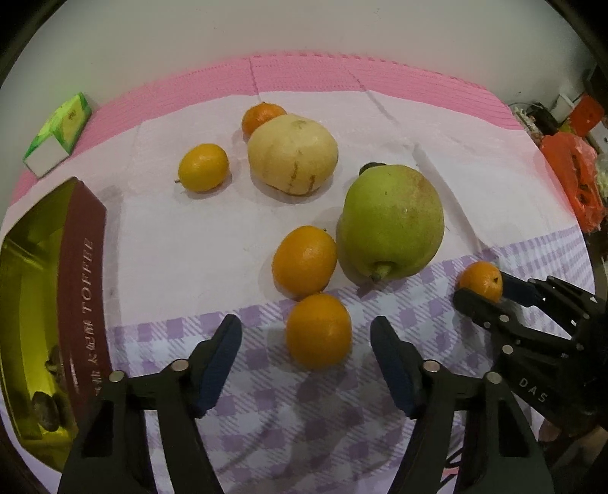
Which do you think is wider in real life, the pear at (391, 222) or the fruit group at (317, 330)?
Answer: the pear
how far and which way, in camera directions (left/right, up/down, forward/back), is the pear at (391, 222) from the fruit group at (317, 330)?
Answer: 3.4 cm to the right, 5.0 cm up, 0.3 cm back
